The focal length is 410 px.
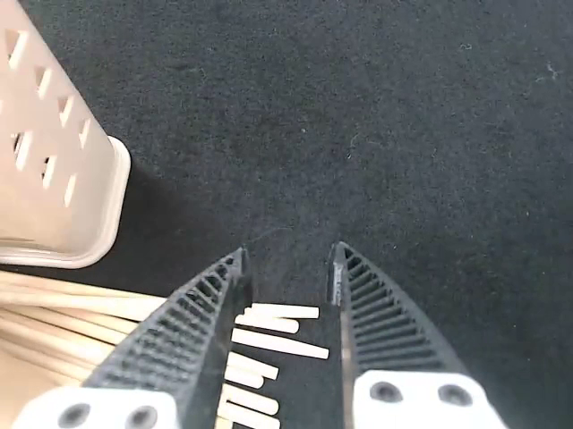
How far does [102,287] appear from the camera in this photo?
0.644 feet

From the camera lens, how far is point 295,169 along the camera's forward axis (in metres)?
0.21

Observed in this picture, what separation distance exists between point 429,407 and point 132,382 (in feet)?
0.19

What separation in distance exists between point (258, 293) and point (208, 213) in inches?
1.91

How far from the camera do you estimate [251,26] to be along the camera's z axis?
24.6cm

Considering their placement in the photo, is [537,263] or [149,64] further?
[149,64]

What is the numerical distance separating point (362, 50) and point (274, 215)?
0.11m

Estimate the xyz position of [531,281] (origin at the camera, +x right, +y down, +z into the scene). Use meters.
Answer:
(0.114, 0.033, 0.185)

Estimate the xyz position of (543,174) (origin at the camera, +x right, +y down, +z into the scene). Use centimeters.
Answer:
(13.0, -1.7, 20.2)

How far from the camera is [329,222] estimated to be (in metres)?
0.20

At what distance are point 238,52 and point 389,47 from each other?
0.287 feet

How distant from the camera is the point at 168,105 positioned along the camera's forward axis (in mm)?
230

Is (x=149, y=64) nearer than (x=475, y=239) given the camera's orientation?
No

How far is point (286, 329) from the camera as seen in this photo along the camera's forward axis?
185 mm

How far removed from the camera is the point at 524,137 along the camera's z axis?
0.687 ft

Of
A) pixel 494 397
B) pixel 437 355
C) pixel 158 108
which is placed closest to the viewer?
pixel 437 355

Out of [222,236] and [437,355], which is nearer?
[437,355]

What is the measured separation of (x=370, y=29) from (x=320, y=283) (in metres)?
0.15

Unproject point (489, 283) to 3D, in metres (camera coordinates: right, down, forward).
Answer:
(0.095, 0.034, 0.186)

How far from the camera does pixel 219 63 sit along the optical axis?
0.24 metres

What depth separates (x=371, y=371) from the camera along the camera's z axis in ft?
0.28

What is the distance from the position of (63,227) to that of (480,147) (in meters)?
0.20

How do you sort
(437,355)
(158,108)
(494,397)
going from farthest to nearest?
(158,108), (494,397), (437,355)
